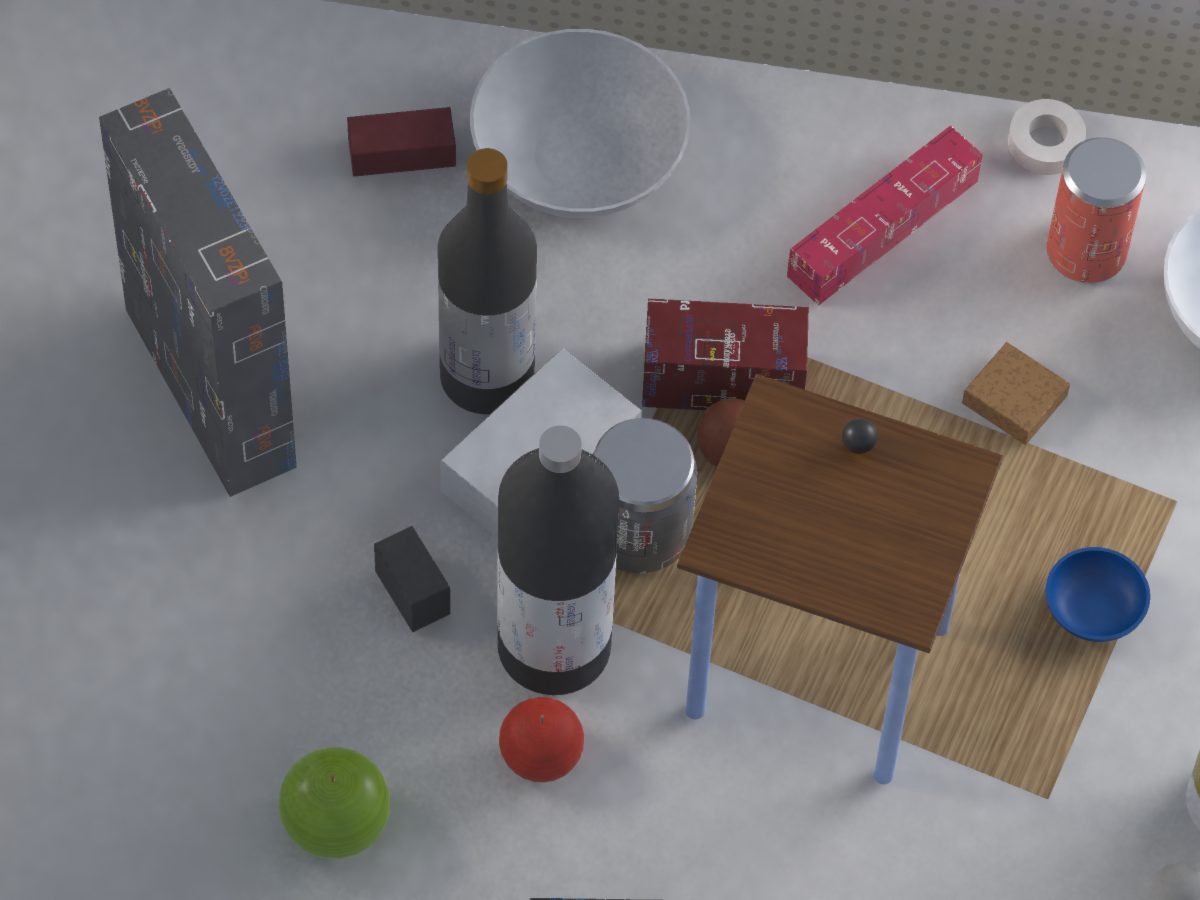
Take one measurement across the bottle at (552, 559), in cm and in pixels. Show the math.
Actual size: about 8.6 cm
Edges: (498, 559), (615, 560)
Size in pixels = sqrt((615 - 498)^2 + (560 - 559)^2) = 117 px
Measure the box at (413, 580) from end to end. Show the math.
Actual size: about 7.5 cm
Edges: (387, 537), (437, 620)
Size in pixels = sqrt((437 - 387)^2 + (620 - 537)^2) = 97 px
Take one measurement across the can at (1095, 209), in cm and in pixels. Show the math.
Actual size: about 6.4 cm
Edges: (1056, 200), (1135, 220)
Size in pixels = sqrt((1135 - 1056)^2 + (220 - 200)^2) = 81 px
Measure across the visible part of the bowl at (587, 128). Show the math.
Actual size: about 16.7 cm
Edges: (523, 41), (641, 200)
Size in pixels = sqrt((641 - 523)^2 + (200 - 41)^2) = 198 px
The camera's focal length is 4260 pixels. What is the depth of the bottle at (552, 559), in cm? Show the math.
Distance = focal length * actual size / size in pixels = 4260 * 8.6 / 117 = 313.1 cm
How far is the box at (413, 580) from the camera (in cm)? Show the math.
Distance = focal length * actual size / size in pixels = 4260 * 7.5 / 97 = 329.4 cm
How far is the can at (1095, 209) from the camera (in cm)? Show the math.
Distance = focal length * actual size / size in pixels = 4260 * 6.4 / 81 = 336.6 cm
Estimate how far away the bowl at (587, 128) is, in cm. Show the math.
Distance = focal length * actual size / size in pixels = 4260 * 16.7 / 198 = 359.3 cm
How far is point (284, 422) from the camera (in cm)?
329.3
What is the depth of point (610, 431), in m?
3.257
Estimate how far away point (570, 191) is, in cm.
349.3
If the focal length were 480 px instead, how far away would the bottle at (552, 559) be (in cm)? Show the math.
Distance = focal length * actual size / size in pixels = 480 * 8.6 / 117 = 35.3 cm
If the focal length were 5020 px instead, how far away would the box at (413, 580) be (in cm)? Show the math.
Distance = focal length * actual size / size in pixels = 5020 * 7.5 / 97 = 388.1 cm
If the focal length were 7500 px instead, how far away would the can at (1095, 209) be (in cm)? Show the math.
Distance = focal length * actual size / size in pixels = 7500 * 6.4 / 81 = 592.6 cm
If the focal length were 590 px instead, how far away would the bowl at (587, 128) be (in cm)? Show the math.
Distance = focal length * actual size / size in pixels = 590 * 16.7 / 198 = 49.8 cm
